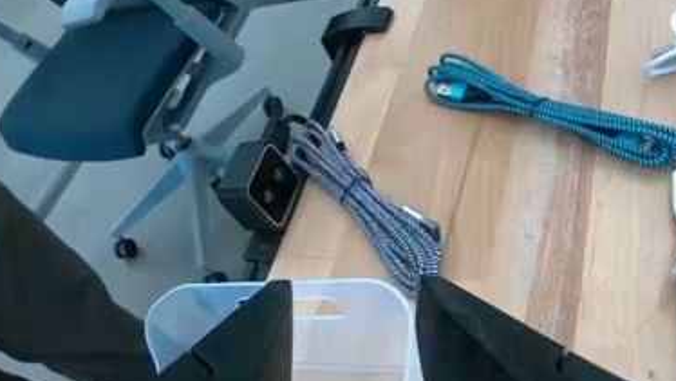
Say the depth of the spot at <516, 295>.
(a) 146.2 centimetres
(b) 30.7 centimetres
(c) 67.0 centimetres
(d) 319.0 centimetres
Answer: b
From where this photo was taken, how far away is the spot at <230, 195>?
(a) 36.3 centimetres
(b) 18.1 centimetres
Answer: a
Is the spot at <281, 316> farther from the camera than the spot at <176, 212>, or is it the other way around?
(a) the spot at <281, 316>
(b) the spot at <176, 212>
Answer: b
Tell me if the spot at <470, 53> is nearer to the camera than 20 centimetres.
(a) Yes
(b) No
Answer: b
